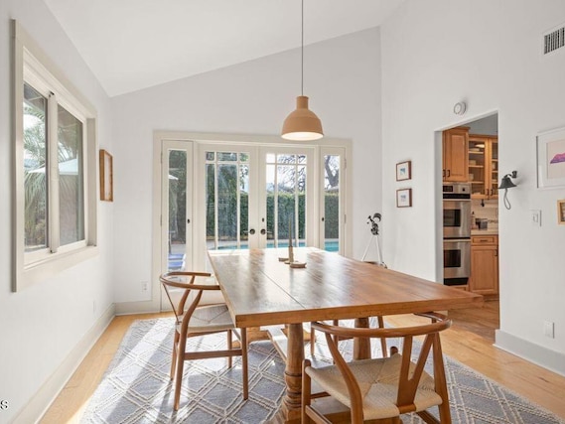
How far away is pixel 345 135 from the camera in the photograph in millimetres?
4960

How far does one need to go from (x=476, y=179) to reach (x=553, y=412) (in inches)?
147

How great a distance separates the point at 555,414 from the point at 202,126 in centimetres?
407

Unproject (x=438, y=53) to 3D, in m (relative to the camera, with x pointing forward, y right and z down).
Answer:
(4.10, 1.70, -1.73)

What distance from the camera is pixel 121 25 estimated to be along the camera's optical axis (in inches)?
108

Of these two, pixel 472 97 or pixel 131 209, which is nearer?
pixel 472 97

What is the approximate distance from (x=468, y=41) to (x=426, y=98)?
2.40 ft

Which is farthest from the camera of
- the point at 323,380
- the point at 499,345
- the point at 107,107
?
the point at 107,107

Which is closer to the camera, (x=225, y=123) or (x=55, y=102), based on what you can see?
(x=55, y=102)

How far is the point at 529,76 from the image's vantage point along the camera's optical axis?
2.99 metres

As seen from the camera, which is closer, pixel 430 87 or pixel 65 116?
pixel 65 116

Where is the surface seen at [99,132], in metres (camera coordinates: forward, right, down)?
(3.63, -1.76, -0.77)

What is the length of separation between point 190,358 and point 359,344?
102 cm

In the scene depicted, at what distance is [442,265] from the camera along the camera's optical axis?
4.16m

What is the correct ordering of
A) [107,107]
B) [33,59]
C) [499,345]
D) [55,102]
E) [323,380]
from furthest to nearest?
1. [107,107]
2. [499,345]
3. [55,102]
4. [33,59]
5. [323,380]

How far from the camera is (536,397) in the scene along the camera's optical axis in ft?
7.76

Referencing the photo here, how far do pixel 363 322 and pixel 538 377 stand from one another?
1.47 m

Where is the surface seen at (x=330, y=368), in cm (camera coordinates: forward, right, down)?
(162, 21, 68)

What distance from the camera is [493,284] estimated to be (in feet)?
16.6

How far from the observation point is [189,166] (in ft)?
14.7

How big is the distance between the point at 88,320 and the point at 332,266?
2164 millimetres

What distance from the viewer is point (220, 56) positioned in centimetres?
411

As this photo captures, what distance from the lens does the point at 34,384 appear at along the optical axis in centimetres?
207
